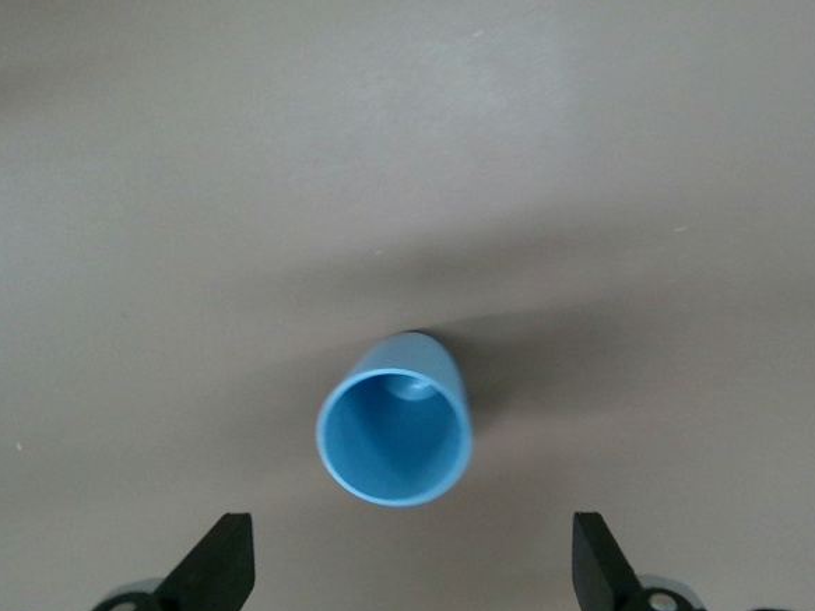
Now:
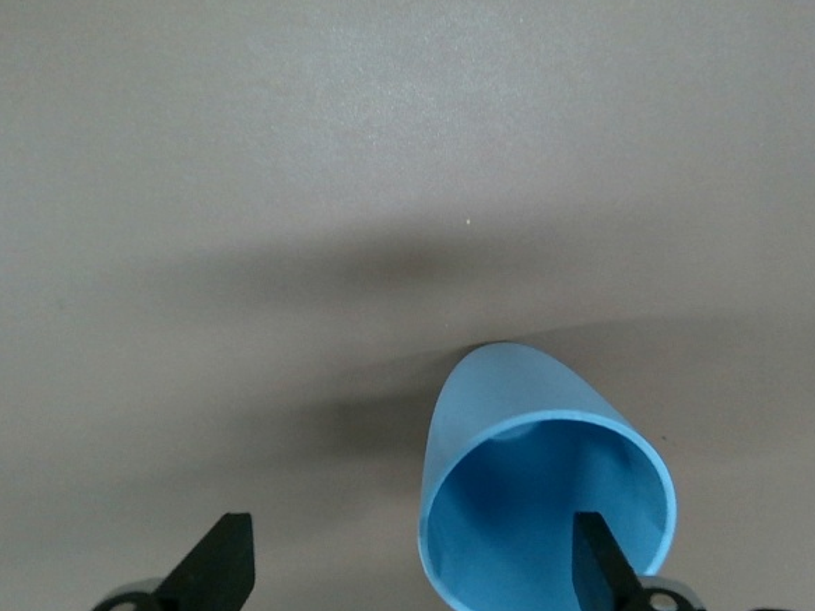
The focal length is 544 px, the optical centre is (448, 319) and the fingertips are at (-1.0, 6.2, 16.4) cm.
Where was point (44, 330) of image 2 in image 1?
[114, 332]
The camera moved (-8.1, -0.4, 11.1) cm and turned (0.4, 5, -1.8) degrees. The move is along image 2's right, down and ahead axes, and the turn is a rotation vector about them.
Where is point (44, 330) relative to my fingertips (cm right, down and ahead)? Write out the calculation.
Same point in image 1: (114, 332)
Lens distortion: small
Corrected for the turn = (114, 332) rotated by (-0.4, -5, 1.8) degrees = (44, 325)
Disparity in y = 325 - 330 = -5 px, too small to triangulate
Depth by eye: about 24.0 cm
Right of the camera: about -18.1 cm
Down from the camera: about 0.5 cm
Offset = (right, down, depth) - fingertips = (-18.1, 0.5, 24.0) - (-1.0, 6.2, 16.4) = (-17.1, -5.7, 7.6) cm
Between the fingers? no
